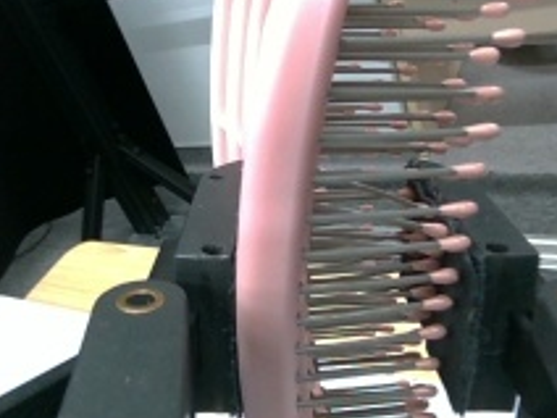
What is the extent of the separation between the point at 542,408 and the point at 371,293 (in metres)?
0.027

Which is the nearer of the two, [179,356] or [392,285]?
[179,356]

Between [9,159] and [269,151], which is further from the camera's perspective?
[9,159]

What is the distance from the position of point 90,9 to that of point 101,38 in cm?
7.0

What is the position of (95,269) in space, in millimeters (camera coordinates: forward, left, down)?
(559, 177, 58)

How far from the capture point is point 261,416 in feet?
0.252

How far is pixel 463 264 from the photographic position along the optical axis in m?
0.081

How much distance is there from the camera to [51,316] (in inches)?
19.38

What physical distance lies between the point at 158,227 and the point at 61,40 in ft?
1.900

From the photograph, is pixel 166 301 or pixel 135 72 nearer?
pixel 166 301

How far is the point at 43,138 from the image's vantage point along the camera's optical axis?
150.0 centimetres

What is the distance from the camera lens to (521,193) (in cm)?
131.3

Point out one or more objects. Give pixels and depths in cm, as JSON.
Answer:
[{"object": "pink paddle", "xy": [292, 185], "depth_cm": 6.4}]

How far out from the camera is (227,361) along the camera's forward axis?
0.265 feet

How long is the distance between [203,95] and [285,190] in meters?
1.614

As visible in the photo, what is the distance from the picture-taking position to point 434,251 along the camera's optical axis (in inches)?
3.25

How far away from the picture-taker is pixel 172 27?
59.68 inches

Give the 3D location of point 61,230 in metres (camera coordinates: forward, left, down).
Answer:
(1.687, 0.638, 0.060)
